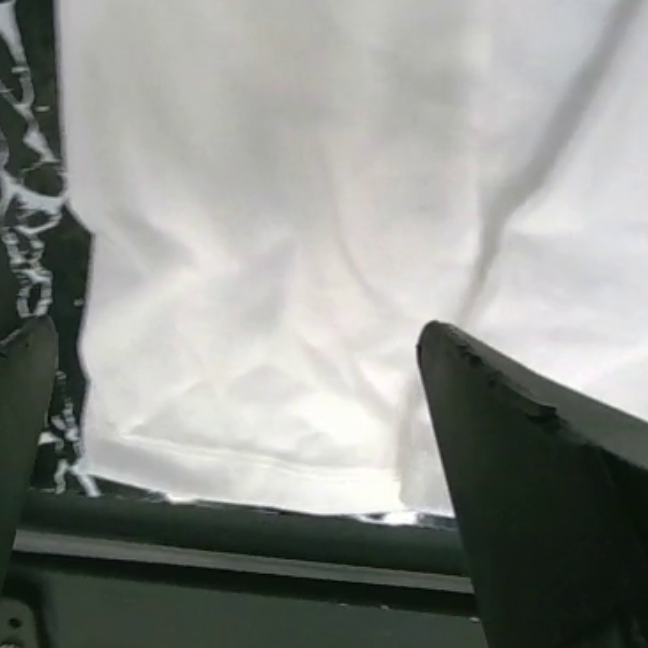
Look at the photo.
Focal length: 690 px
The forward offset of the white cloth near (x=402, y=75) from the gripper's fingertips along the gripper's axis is 9.8 cm.
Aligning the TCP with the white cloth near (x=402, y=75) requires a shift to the right.
